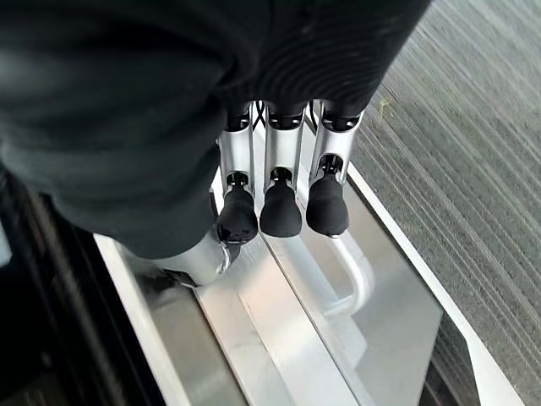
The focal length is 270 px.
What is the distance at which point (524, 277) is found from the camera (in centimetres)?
47.7

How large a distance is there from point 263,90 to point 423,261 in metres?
0.61

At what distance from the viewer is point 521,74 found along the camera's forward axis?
45.4 cm

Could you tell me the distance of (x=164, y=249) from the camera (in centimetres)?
12.1

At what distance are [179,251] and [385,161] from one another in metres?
0.57

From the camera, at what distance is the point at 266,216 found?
0.386ft

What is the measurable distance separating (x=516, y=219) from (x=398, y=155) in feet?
0.77

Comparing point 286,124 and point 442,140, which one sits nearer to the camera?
point 286,124

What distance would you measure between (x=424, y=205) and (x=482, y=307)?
0.22m

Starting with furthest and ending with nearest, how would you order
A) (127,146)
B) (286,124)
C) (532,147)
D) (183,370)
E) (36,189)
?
(532,147), (183,370), (286,124), (36,189), (127,146)

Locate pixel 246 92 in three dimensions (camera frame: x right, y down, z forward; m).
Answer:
(-0.003, -0.033, 0.070)

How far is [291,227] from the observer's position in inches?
4.58

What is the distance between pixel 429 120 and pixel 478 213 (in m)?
0.20

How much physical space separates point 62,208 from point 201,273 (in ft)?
0.25

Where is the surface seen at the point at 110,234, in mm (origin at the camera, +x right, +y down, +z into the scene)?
(-59, 7, 107)

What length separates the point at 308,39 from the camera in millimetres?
55

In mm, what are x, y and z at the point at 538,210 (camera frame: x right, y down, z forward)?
(491, -14, 460)

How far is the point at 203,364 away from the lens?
15.0 centimetres

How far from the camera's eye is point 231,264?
7.16 inches

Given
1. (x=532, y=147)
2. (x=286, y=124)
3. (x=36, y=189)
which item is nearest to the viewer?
(x=36, y=189)

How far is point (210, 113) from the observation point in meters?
0.07

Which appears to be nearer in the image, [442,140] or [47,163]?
[47,163]

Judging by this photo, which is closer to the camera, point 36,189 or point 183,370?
point 36,189
